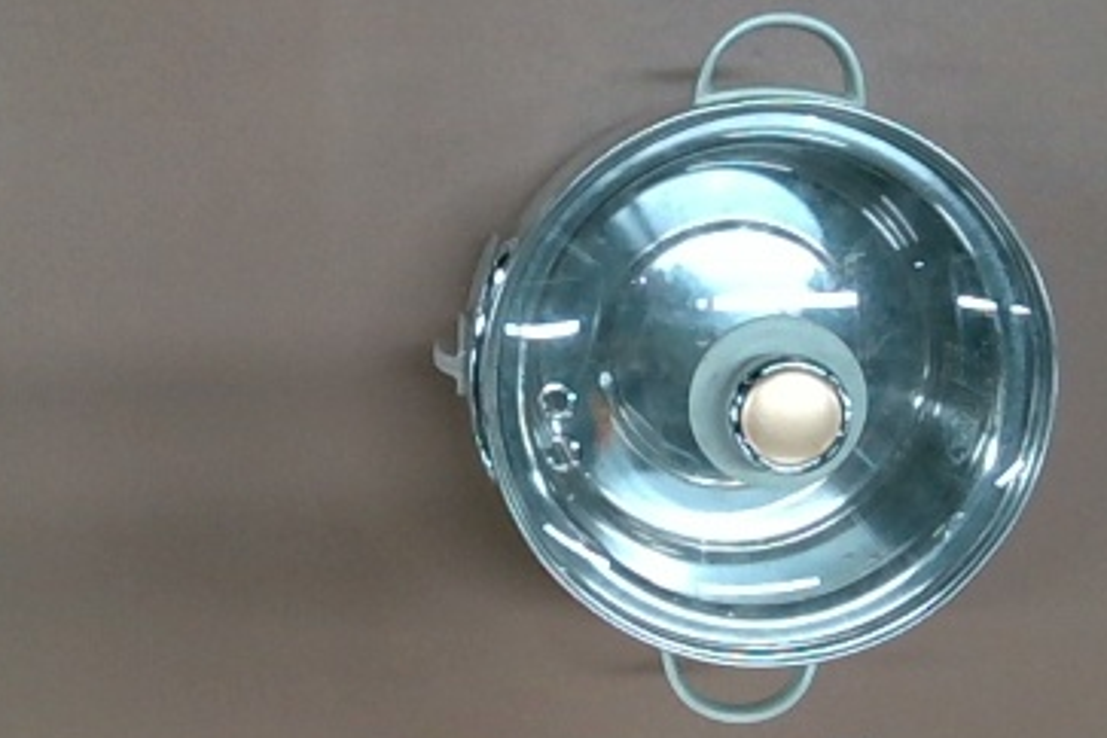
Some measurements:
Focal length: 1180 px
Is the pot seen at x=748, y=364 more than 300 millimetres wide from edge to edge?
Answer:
no
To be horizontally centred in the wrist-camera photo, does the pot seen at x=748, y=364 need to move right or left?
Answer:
left
